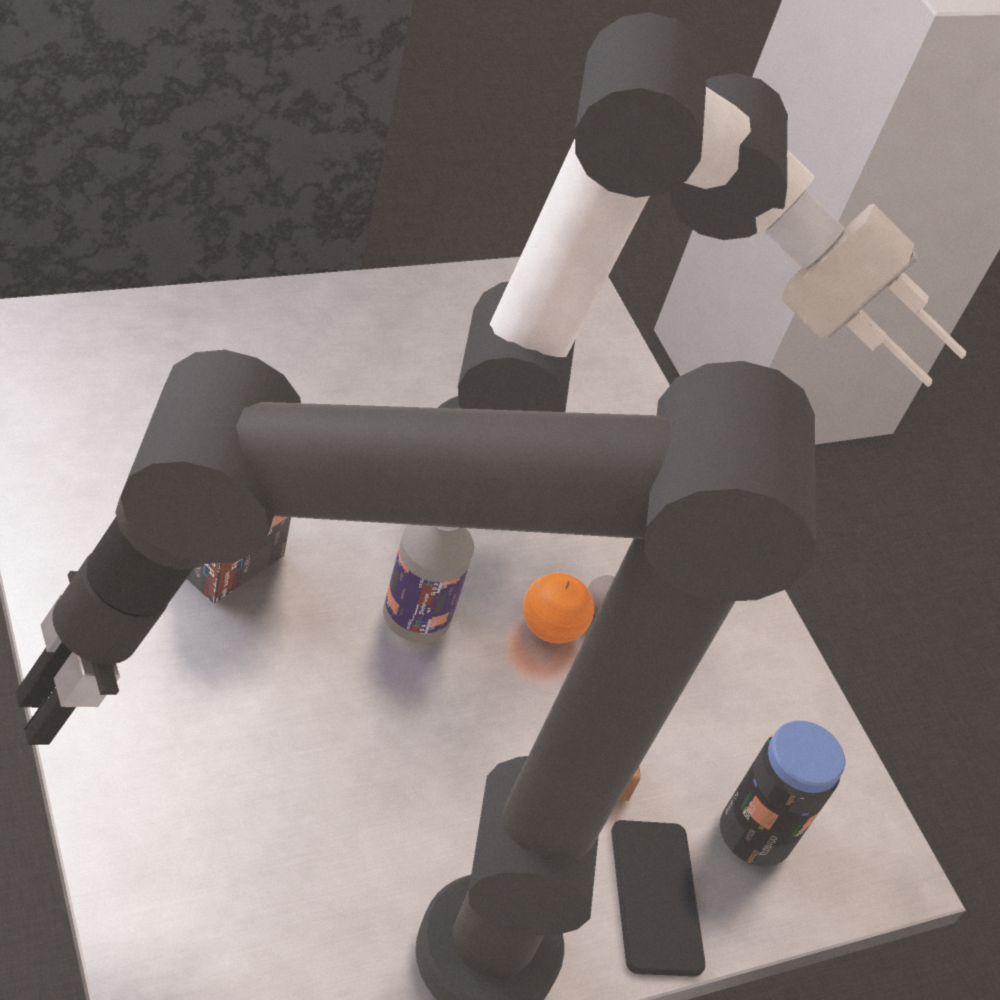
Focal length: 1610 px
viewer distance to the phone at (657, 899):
1.40 m.
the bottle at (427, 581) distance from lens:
1.47 m.
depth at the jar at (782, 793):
1.36 m.
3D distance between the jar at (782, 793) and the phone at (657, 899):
0.15 m.
